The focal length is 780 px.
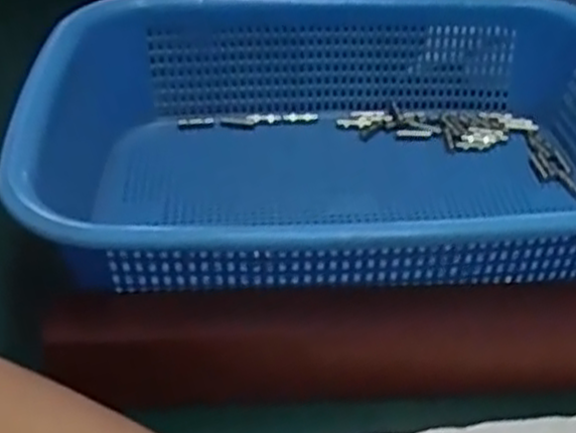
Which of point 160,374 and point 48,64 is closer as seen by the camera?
point 160,374

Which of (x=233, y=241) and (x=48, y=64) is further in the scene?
(x=48, y=64)

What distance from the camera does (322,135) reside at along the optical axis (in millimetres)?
458

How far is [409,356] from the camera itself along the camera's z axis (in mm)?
302

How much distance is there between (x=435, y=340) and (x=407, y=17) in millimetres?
211

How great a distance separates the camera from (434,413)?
11.78 inches

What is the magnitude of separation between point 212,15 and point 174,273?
0.182m

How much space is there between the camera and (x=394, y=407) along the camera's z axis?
302mm

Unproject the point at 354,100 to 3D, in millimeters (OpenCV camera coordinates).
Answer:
(40, -69, 465)

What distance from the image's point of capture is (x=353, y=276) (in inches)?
11.96

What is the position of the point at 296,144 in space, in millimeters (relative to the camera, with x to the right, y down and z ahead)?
(5, -42, 460)

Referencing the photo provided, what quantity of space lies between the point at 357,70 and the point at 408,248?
0.617ft

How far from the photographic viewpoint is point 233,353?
0.289 metres

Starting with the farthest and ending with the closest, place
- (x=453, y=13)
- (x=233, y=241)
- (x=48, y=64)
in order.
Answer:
(x=453, y=13), (x=48, y=64), (x=233, y=241)

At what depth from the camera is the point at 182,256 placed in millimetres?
293

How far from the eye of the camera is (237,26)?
1.435 feet

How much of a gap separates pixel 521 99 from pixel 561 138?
3.7 centimetres

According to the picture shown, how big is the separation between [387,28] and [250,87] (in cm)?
8.5

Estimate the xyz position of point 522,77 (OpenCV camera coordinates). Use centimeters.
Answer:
(13.7, -8.2, 45.1)

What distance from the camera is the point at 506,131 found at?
44.7 cm

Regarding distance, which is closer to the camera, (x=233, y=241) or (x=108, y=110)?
(x=233, y=241)

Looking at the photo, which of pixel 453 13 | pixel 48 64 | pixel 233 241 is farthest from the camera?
pixel 453 13

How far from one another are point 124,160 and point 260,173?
2.96 inches
